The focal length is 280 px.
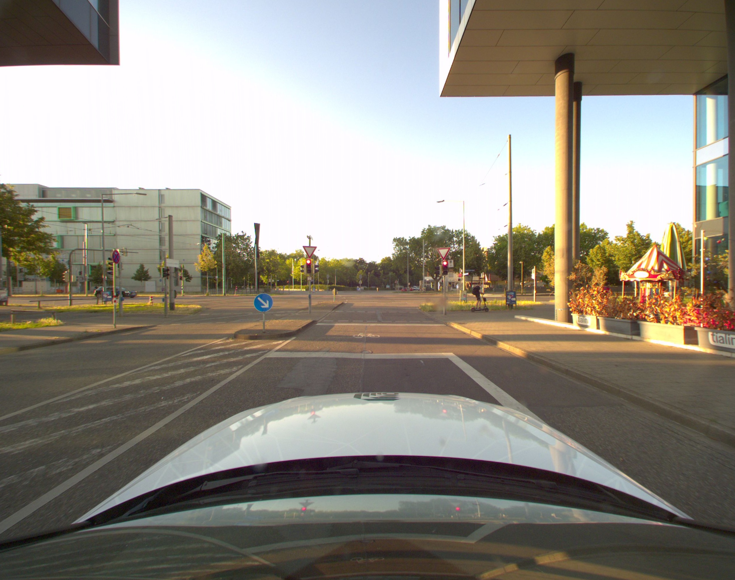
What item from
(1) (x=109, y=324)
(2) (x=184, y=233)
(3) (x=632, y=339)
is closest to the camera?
(3) (x=632, y=339)

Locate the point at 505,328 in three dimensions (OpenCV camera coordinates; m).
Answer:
(4.50, 1.36, 9.34)

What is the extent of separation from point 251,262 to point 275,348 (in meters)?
71.5

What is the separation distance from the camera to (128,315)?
648 inches

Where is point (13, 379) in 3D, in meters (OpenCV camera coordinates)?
(-6.37, 1.59, 4.88)

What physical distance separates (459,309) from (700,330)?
41.1ft

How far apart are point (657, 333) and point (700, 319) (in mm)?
972

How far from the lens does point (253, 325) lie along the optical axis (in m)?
10.4

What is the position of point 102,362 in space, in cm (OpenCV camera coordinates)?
(-577, 157, 588)

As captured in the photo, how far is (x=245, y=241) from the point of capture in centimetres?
7715

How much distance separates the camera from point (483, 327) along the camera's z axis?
9.44 metres

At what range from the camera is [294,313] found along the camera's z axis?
16258 millimetres

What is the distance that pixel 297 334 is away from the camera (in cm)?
913

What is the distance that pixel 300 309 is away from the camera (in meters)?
18.9

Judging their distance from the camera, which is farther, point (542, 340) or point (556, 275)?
point (556, 275)

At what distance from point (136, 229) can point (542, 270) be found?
90673mm

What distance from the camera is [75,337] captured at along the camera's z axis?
30.2 ft

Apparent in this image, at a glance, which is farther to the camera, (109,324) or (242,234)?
(242,234)

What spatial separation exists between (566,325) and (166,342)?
13.1m

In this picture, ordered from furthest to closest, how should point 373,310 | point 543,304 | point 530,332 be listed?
point 543,304
point 373,310
point 530,332

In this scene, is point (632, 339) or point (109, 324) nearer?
point (632, 339)

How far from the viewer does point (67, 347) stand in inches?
308

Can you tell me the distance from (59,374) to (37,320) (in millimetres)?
14065
